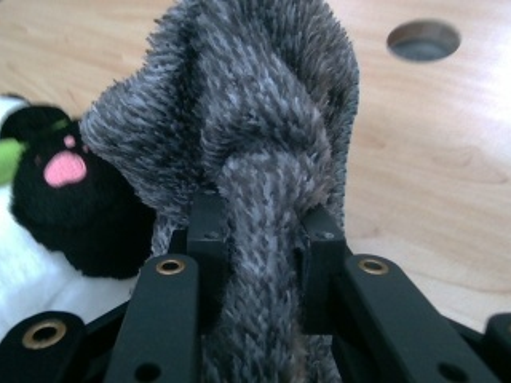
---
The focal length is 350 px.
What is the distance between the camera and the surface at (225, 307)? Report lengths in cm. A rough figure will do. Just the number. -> 8
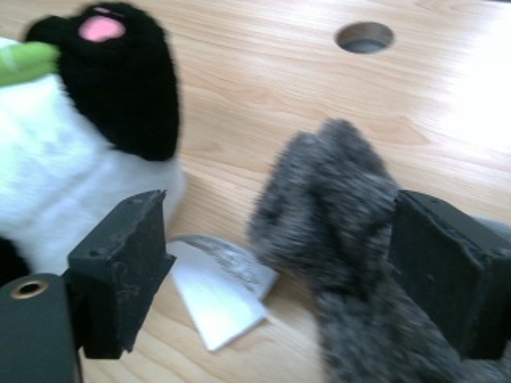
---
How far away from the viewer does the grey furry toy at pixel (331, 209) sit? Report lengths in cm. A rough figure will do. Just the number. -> 14
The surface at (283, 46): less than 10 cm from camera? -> No
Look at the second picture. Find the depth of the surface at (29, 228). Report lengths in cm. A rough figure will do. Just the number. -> 14
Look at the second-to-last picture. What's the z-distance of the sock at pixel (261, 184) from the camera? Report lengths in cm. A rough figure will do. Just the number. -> 8
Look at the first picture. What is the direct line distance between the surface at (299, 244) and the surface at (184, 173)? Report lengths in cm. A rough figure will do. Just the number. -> 4
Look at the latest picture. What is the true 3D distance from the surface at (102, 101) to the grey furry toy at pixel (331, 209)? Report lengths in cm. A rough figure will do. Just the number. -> 10
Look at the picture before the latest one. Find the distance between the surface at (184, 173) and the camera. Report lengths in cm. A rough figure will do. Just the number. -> 10
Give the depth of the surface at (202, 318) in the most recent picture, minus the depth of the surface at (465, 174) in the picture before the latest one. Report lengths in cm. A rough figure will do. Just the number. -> -3
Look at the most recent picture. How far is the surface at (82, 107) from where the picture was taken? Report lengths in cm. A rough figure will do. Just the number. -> 15
